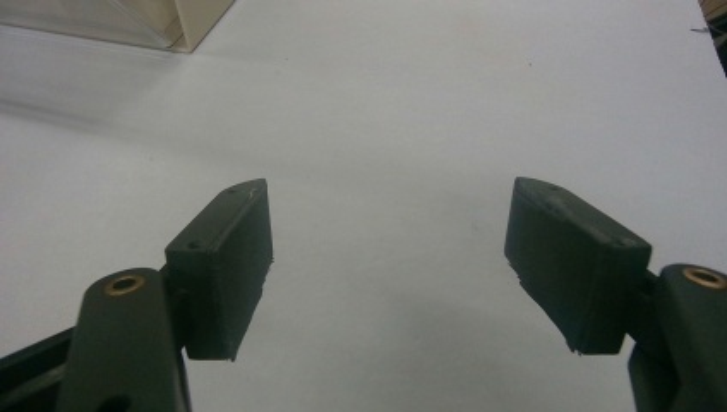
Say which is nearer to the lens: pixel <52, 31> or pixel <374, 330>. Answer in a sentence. Pixel <374, 330> is nearer the lens.
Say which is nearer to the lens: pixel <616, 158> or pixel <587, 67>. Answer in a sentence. Pixel <616, 158> is nearer the lens.
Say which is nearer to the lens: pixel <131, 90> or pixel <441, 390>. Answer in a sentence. Pixel <441, 390> is nearer the lens.
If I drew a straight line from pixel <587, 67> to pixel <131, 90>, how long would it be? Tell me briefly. Approximately 0.264 m.
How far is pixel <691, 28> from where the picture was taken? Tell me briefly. 0.239 m, roughly.
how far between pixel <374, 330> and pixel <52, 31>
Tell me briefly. About 0.276 m, straight-line.
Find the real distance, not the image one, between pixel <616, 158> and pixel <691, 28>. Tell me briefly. Just about 0.140 m.
